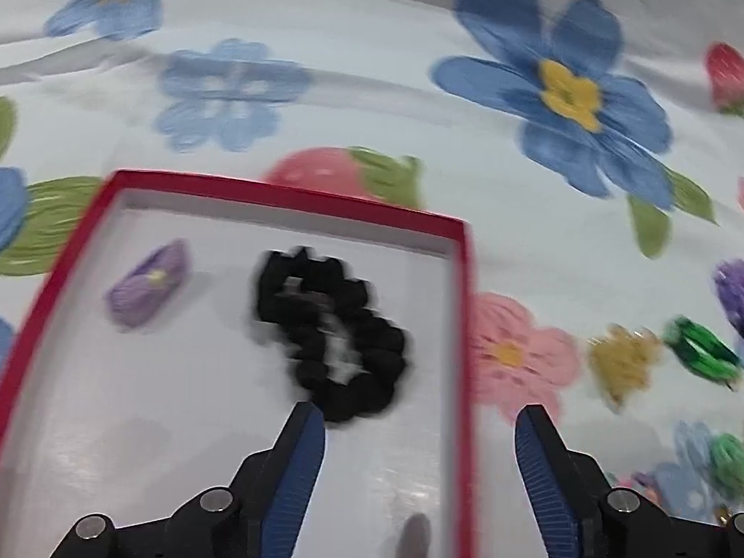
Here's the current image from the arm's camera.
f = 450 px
Depth reading at the black scrunchie located at x=320, y=289? Answer: 20.8 centimetres
How broad is the black scrunchie located at x=320, y=289? Answer: 4.6 centimetres
Find the depth of the flower-print bedsheet located at x=519, y=29. Answer: 37.4 centimetres
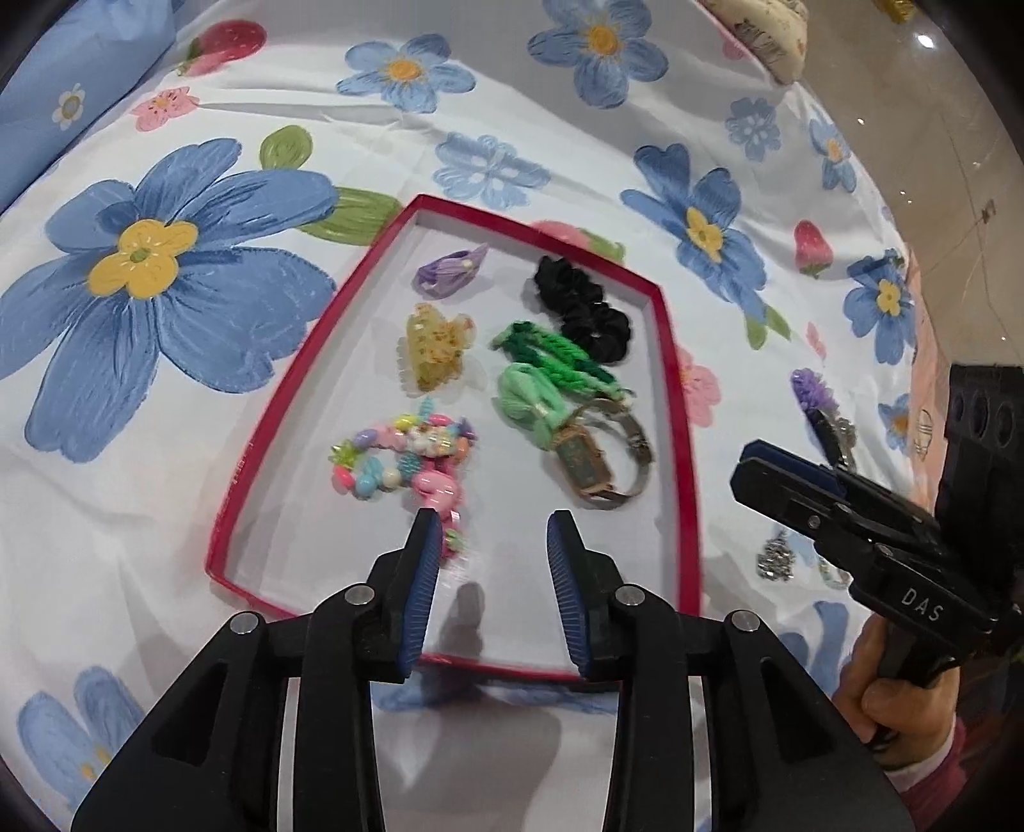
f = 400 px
Depth reading at the red-rimmed tray located at x=289, y=541? Answer: 14.0 centimetres
Find the depth of the black scrunchie located at x=592, y=324. Answer: 26.2 centimetres
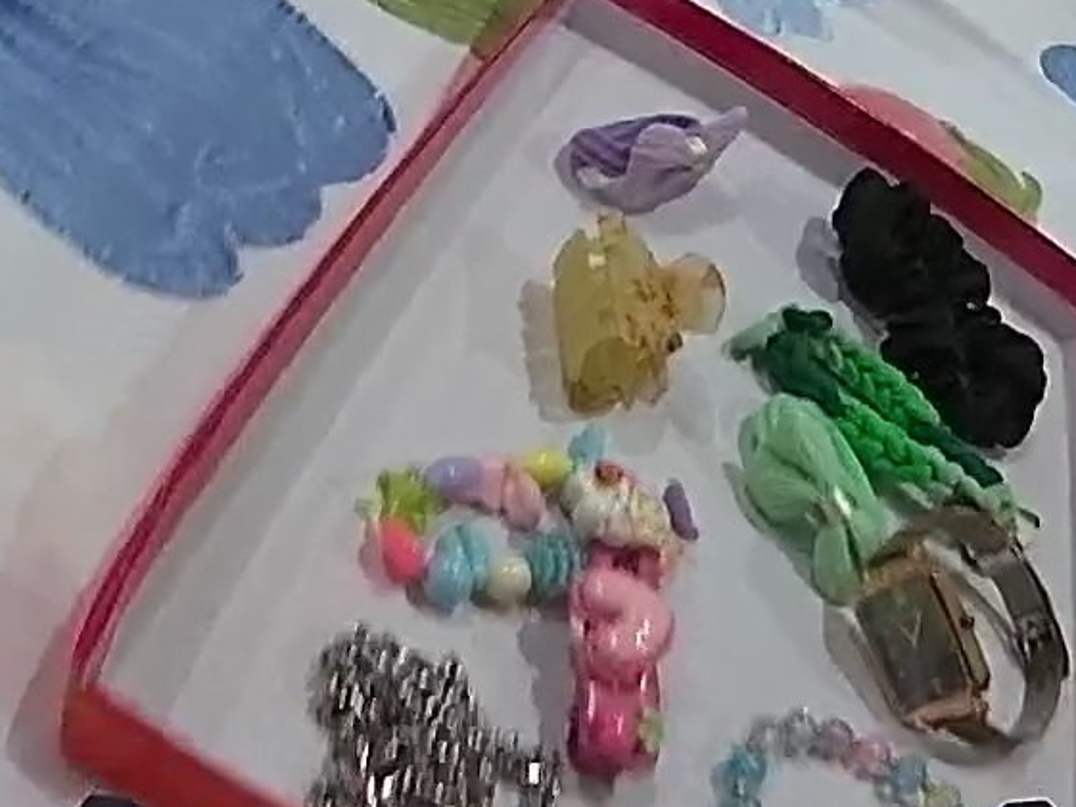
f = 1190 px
Depth reading at the red-rimmed tray located at x=415, y=342? Answer: 24.1 centimetres
Find the depth of the black scrunchie located at x=906, y=263. Answer: 32.2 centimetres
